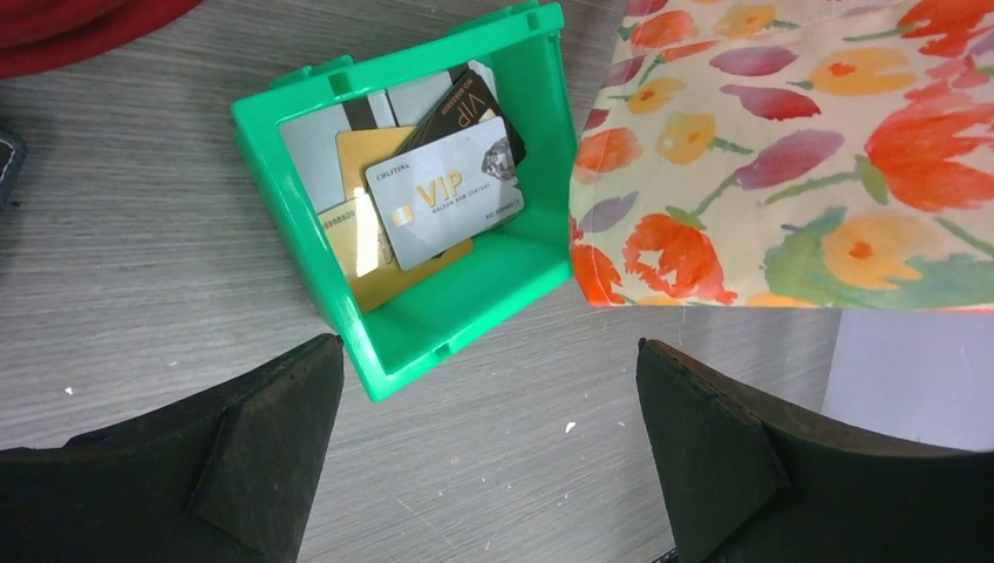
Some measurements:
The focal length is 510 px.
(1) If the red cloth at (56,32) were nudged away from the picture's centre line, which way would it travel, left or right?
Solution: Left.
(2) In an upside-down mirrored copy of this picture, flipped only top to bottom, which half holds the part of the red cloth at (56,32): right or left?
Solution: Left.
